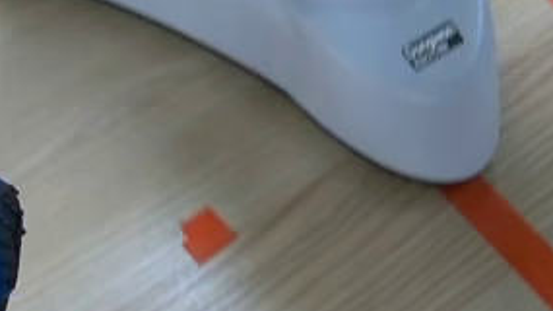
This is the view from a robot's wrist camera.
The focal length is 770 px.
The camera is eleven inches above the table.
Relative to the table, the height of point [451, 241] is zero inches.
